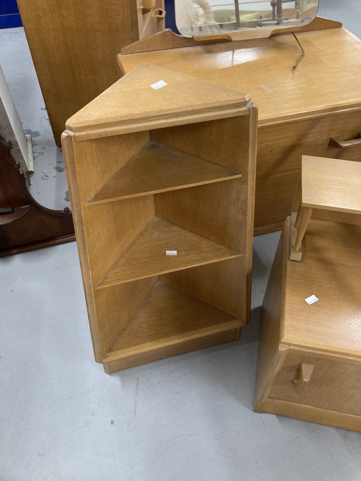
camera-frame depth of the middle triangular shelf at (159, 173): 149 cm.
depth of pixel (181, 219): 171 cm.
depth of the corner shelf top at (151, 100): 137 cm.
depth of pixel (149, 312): 185 cm.
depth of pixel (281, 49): 192 cm.
